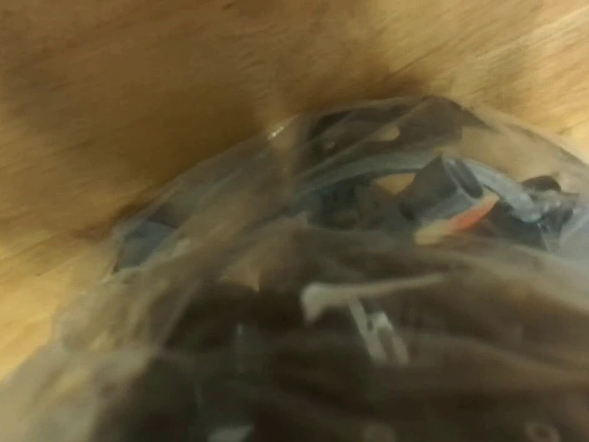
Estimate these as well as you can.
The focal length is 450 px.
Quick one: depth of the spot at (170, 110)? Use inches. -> Around 5.4 in
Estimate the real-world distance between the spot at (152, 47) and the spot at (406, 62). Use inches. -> Around 3.3 in
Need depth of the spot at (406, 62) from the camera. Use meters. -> Around 0.153 m
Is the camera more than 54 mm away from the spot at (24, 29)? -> Yes
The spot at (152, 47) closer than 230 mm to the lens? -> Yes
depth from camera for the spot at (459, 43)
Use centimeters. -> Around 15.4 cm
